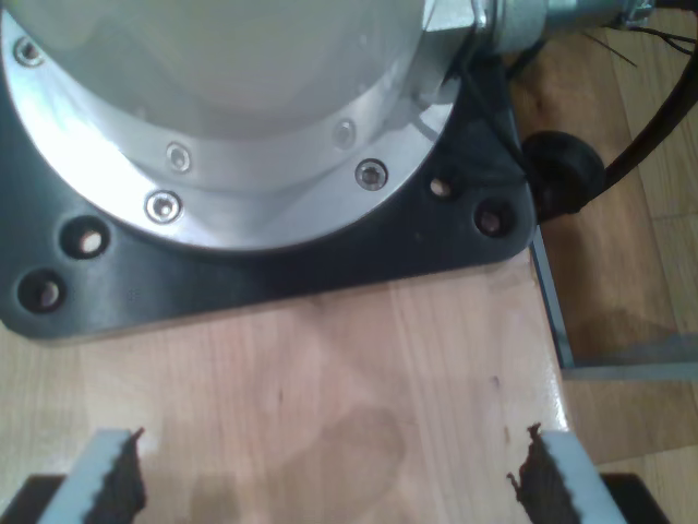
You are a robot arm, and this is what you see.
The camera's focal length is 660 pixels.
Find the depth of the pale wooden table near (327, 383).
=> Roughly 18.1 centimetres from the viewpoint.
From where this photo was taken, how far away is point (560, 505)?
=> 10.7 centimetres from the camera.
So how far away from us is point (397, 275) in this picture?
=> It's 18.4 centimetres away.
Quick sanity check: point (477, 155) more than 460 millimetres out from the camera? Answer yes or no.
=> No.
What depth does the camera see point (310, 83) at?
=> Its depth is about 9.5 centimetres.
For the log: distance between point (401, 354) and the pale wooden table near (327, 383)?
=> Straight line: 2.2 centimetres.
